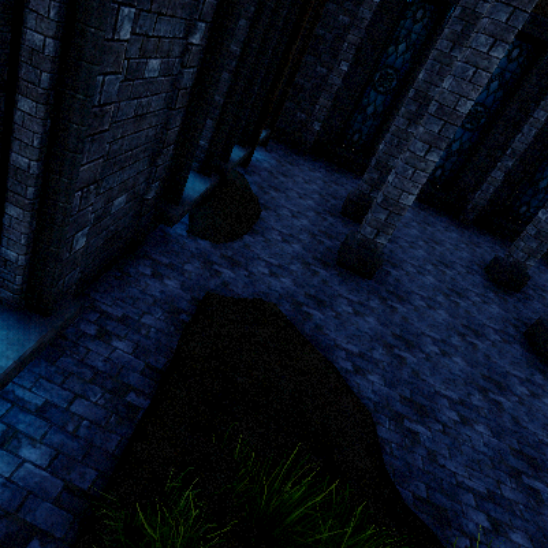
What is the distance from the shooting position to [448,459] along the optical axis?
17.4 ft

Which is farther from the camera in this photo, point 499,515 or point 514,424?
point 514,424

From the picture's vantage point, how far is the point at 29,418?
11.2 ft

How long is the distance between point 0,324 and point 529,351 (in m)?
8.95

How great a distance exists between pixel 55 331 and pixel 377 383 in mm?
4116

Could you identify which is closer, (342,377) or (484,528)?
(484,528)

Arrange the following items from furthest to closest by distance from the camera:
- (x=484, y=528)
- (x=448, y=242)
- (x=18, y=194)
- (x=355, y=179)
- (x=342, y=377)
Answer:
(x=355, y=179) → (x=448, y=242) → (x=342, y=377) → (x=484, y=528) → (x=18, y=194)

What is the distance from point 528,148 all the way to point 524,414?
10.9 meters

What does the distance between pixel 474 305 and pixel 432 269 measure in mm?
1250

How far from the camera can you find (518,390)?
7426 millimetres

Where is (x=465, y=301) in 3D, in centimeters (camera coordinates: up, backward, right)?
(-58, -975, 390)

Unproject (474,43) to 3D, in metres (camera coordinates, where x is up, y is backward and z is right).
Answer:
(3.39, -6.90, 2.89)

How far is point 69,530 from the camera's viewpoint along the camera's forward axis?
2.89 metres

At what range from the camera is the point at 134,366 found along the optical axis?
437 centimetres

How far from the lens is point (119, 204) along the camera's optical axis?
15.9 ft

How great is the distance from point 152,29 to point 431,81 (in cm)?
772

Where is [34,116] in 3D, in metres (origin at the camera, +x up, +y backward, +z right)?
(1.02, -2.67, -1.56)

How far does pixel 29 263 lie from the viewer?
10.8 ft

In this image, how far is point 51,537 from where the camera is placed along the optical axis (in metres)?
2.81

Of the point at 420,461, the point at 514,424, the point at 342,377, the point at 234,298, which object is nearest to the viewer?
the point at 420,461

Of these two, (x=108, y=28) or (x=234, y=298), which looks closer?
(x=108, y=28)

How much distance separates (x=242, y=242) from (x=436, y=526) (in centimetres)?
498

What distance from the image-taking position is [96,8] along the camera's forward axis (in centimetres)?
246
